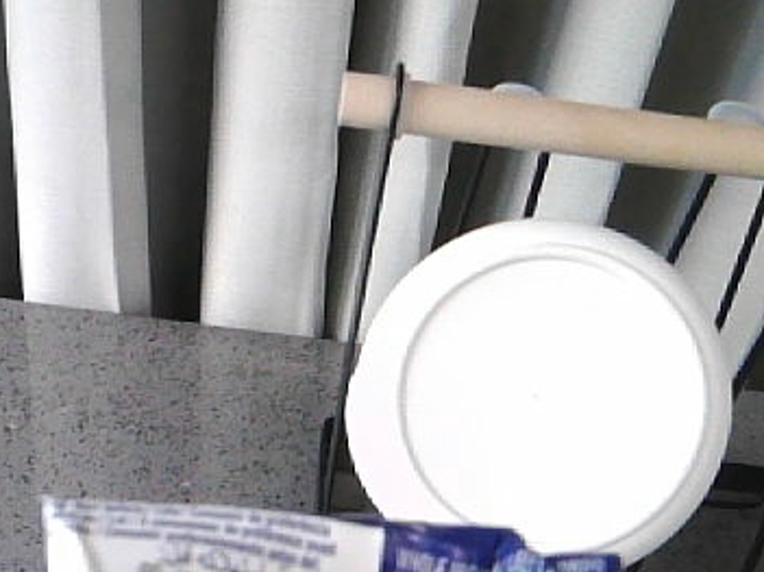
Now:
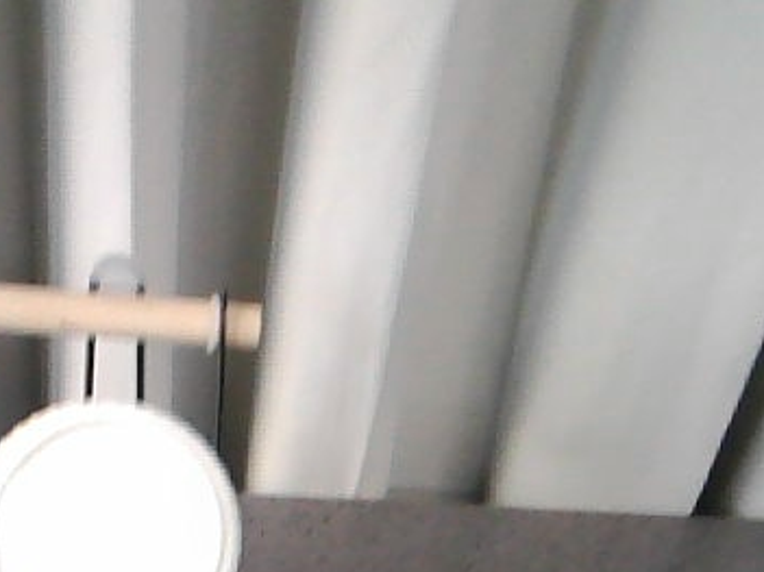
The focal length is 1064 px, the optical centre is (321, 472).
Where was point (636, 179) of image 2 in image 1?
out of view
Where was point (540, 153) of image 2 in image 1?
out of view
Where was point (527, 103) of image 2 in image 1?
out of view
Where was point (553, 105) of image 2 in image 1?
out of view
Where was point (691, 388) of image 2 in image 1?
out of view
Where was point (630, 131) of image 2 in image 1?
out of view
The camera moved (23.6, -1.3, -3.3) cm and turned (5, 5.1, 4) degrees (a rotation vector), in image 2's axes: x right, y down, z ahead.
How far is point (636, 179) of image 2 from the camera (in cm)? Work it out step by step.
In image 1: out of view, so can't triangulate
Depth by eye ≈ 47.1 cm
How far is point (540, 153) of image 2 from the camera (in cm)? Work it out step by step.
In image 1: out of view, so can't triangulate
Depth by eye ≈ 49.5 cm
